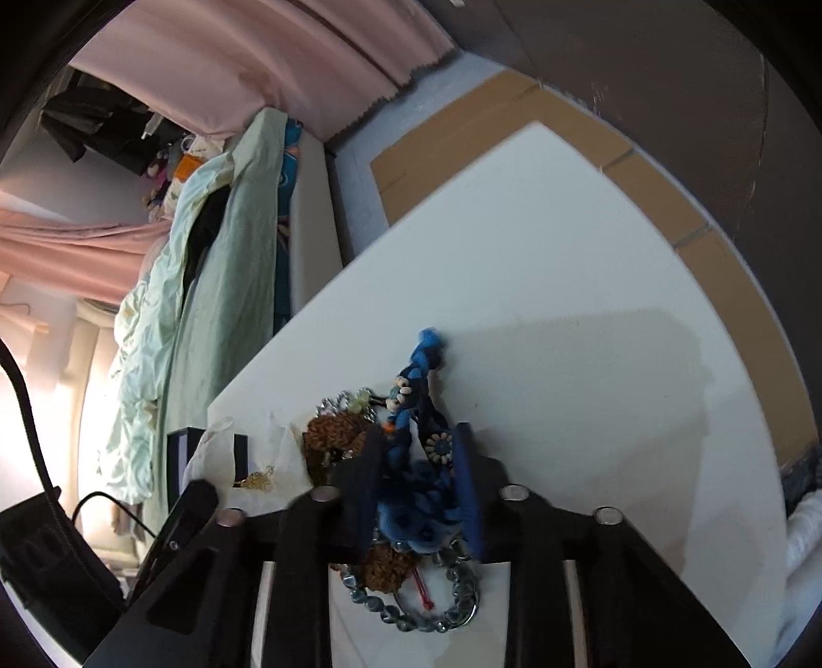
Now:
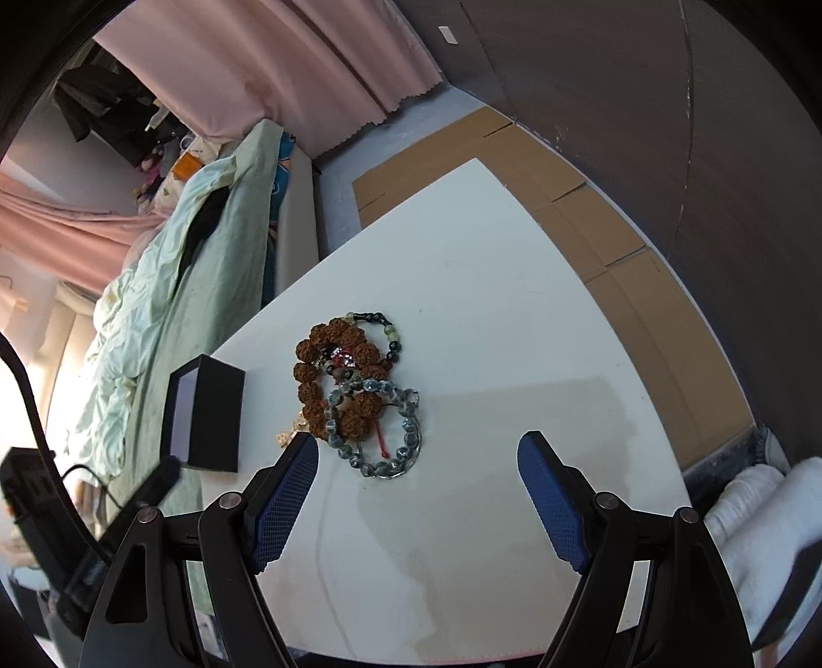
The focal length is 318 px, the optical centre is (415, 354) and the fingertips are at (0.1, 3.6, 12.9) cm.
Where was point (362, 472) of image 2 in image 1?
[399, 628]
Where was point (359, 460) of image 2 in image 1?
[393, 615]
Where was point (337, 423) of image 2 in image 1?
[358, 579]
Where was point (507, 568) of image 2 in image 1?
out of view
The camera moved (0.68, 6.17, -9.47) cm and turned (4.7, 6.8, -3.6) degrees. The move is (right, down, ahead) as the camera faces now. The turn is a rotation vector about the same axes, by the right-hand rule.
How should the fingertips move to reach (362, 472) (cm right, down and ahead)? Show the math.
In image 1: (399, 628)
Lens distortion: too large to triangulate
Depth by eye ≈ 19.1 cm
Right of the camera ≈ -3.4 cm
Down from the camera ≈ 7.6 cm
Offset = (right, down, depth) - fingertips = (-3.4, 7.6, 19.1) - (0.1, 3.6, 12.9) = (-3.5, 4.0, 6.2) cm
If I closed now, would that point be between the fingertips? no
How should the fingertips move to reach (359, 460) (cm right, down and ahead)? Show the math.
In image 1: (393, 615)
Lens distortion: too large to triangulate
Depth by eye ≈ 19.3 cm
Right of the camera ≈ -3.6 cm
Down from the camera ≈ 6.8 cm
Offset = (right, down, depth) - fingertips = (-3.6, 6.8, 19.3) - (0.1, 3.6, 12.9) = (-3.7, 3.2, 6.4) cm
If I closed now, would that point be between the fingertips? no
